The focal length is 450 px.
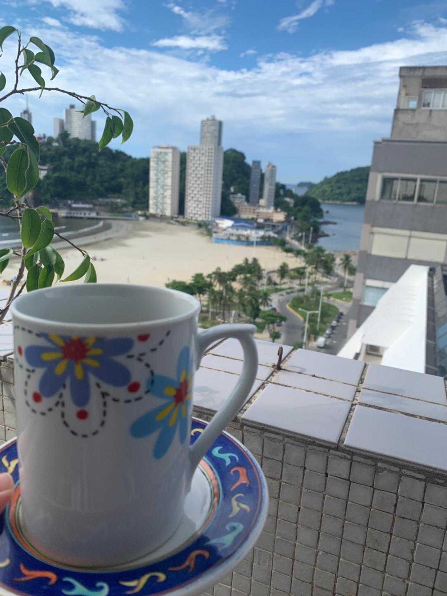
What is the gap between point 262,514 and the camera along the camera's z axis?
38 cm

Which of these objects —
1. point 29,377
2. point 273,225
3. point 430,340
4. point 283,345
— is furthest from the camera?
point 273,225

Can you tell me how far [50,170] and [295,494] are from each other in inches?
45.9

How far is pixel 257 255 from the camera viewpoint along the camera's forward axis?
3001 centimetres

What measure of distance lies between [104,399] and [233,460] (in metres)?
0.21

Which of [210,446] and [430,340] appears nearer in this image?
[210,446]

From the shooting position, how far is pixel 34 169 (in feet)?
1.51

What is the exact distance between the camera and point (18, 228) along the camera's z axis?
63 centimetres

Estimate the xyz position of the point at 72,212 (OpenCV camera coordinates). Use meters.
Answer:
(-1.54, -0.88, 4.56)

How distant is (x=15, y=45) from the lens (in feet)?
1.99

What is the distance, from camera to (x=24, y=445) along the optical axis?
32 centimetres

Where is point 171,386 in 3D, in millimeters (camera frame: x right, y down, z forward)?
(-37, 63, 317)

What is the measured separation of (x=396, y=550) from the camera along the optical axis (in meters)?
0.62

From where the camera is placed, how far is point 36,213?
46 centimetres

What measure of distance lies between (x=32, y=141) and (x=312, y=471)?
56 cm

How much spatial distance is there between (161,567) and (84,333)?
0.61 feet

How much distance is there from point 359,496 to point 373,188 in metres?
8.63

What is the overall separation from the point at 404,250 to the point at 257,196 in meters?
37.7

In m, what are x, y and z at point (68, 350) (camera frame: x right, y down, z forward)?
(-0.10, 0.03, 0.28)

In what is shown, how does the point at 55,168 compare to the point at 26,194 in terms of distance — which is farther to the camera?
the point at 55,168

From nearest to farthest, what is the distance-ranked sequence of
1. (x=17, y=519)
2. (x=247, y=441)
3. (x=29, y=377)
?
(x=29, y=377)
(x=17, y=519)
(x=247, y=441)

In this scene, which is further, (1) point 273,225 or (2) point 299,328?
(1) point 273,225

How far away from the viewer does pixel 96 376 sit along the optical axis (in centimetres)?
29
